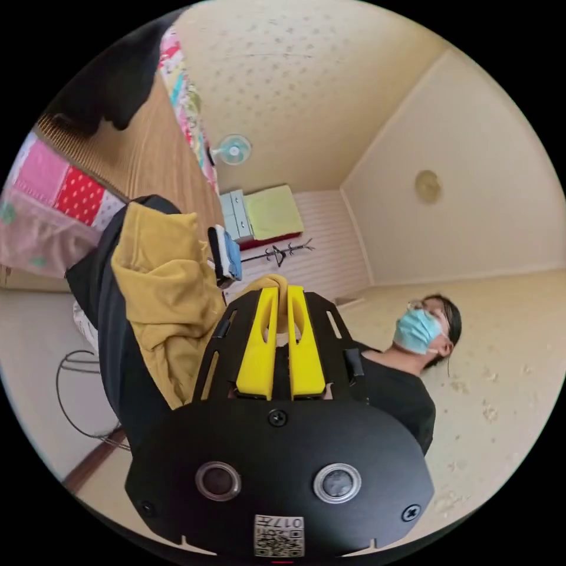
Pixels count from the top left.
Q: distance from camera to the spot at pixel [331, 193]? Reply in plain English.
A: It's about 9.4 feet away.
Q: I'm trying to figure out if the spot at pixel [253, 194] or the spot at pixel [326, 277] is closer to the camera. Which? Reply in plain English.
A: Going with the spot at pixel [253, 194].
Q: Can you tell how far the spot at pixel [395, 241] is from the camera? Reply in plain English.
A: 7.0 feet or so.
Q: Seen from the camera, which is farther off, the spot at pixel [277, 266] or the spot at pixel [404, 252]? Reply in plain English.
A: My answer is the spot at pixel [277, 266].
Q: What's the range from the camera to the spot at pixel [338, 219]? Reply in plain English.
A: About 9.5 feet from the camera.
